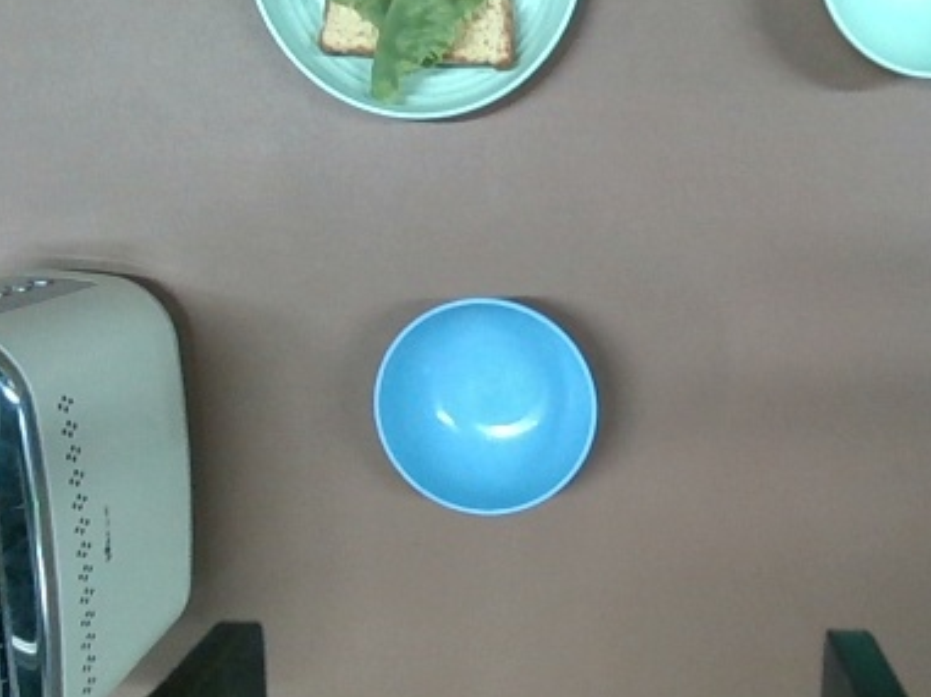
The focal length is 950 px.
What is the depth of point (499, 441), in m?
0.623
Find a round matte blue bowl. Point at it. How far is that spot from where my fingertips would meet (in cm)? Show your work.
Where the fingertips would meet: at (547, 681), depth ≈ 16.4 cm
Round matte blue bowl: at (482, 404), depth ≈ 62.4 cm
Forward = object depth - fingertip depth = 62.4 - 16.4 = 46.0 cm
Right of the fingertips ≈ -7.1 cm
Down from the fingertips ≈ -0.9 cm
Straight-line distance = √(forward² + right² + down²) = √(46.0² + (-7.1)² + (-0.9)²) = 46.6 cm
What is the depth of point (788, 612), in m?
0.651
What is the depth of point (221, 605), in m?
0.659
